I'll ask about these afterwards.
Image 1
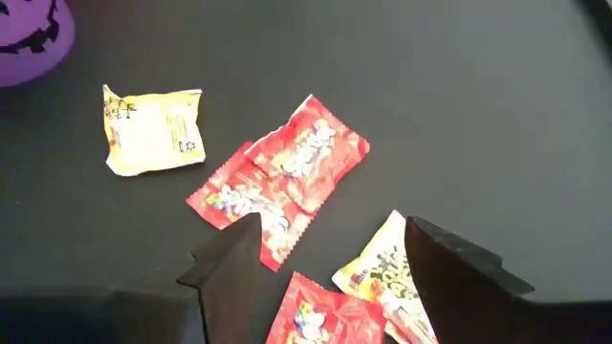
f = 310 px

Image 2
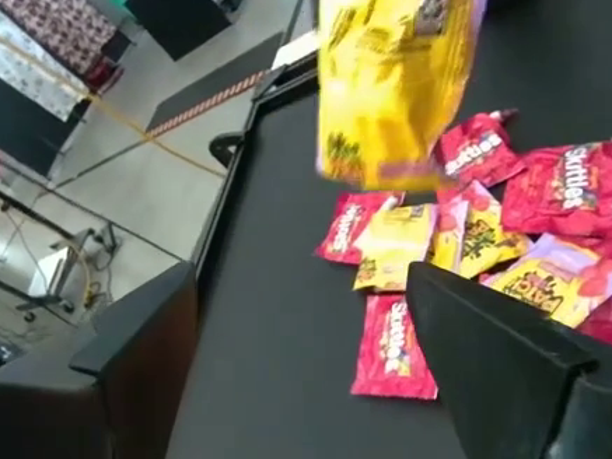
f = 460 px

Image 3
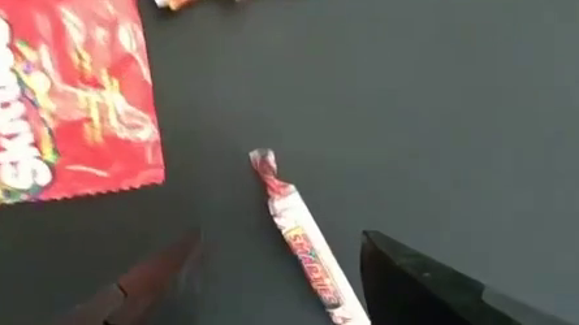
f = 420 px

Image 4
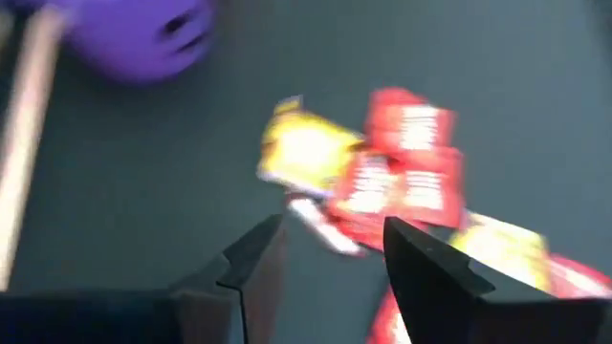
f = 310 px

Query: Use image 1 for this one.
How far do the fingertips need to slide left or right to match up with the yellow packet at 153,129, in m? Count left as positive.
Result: +0.13
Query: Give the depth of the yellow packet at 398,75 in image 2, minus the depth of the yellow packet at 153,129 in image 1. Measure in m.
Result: -0.08
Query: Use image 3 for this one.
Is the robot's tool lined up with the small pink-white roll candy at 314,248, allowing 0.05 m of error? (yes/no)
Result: yes
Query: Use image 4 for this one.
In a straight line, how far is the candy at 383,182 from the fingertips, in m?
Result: 0.18
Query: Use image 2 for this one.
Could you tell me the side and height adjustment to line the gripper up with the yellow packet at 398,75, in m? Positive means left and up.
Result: [-0.04, +0.05]
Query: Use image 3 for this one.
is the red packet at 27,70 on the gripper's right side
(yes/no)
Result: no
